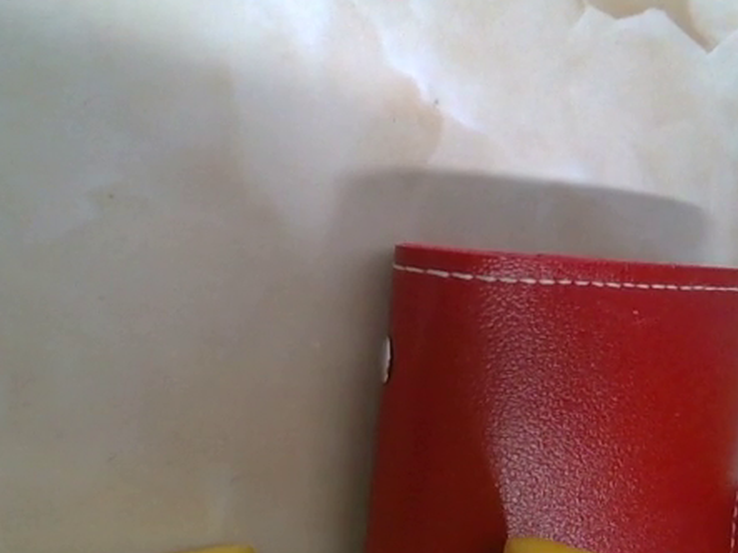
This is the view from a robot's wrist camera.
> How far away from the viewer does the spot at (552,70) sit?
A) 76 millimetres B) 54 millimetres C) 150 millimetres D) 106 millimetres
D
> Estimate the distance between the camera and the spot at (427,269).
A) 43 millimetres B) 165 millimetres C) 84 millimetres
C
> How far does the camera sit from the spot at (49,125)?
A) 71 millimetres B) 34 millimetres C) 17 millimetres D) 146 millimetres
A
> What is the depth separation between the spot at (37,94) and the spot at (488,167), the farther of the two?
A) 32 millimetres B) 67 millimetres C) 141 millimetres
A
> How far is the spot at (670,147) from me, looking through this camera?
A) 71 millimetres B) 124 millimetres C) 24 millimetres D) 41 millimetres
B
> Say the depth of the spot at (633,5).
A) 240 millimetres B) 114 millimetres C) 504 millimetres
B
